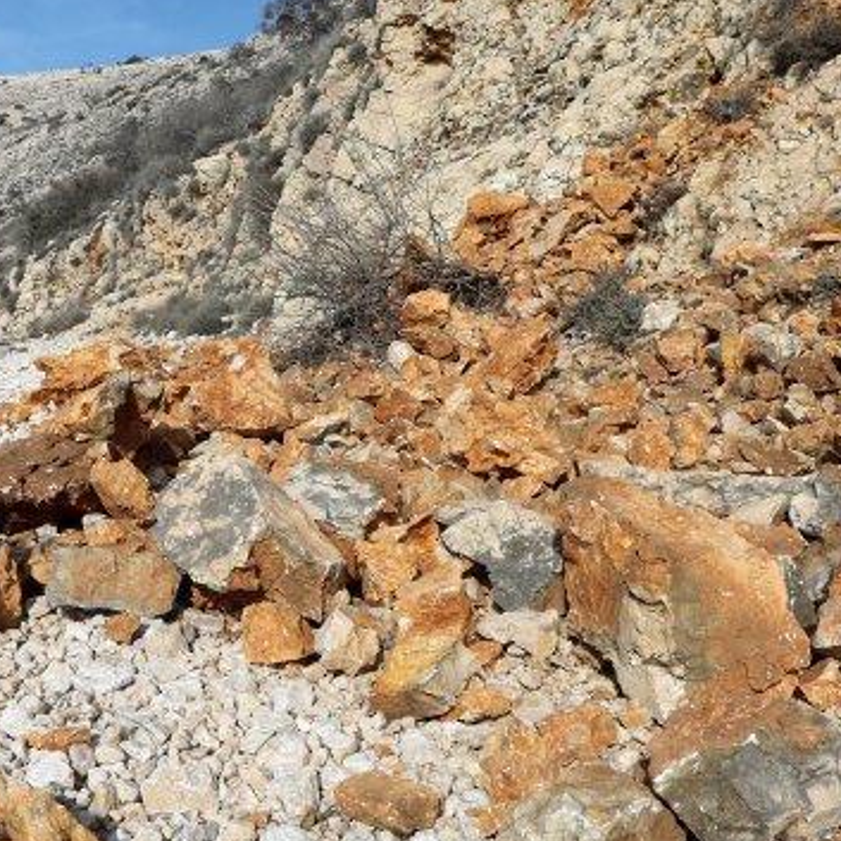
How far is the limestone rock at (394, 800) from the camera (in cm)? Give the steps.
Opposite edges: (336, 784), (438, 818)
Real size ~ 31.4 cm
Apparent size = sqrt((438 - 336)**2 + (818 - 784)**2) = 108 px
Focal length ~ 980 px
Depth = focal length * real size / apparent size = 980 * 31.4 / 108 = 284.9 cm
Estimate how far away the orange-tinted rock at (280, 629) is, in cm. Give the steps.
Opposite edges: (240, 638), (312, 638)
Real size ~ 26.6 cm
Apparent size = 312 - 240 = 72 px
Depth = focal length * real size / apparent size = 980 * 26.6 / 72 = 362.1 cm
